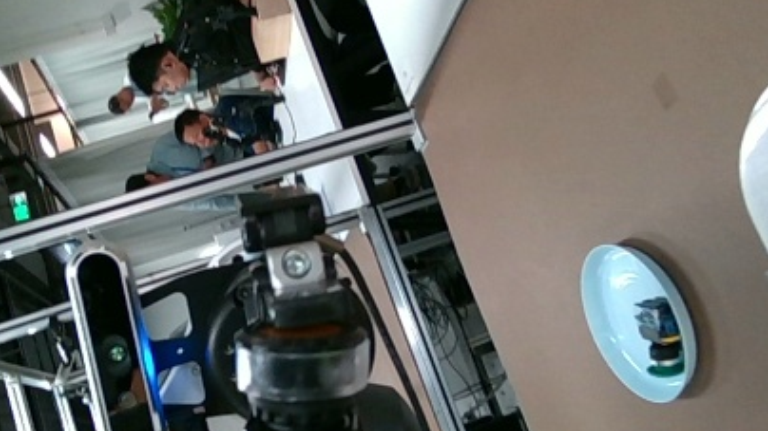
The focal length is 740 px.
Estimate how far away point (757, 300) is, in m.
0.65
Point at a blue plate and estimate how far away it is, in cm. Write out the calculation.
Position in the image: (620, 276)
Opposite edges: (601, 245), (677, 397)
Span in pixels = √((677 - 601)² + (397 - 245)²) = 170 px
Real span ≈ 18.8 cm
Distance from the camera = focal length · real span / span in pixels = 740 · 18.8 / 170 = 81.8 cm
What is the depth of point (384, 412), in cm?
45.4
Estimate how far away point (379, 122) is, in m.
1.40
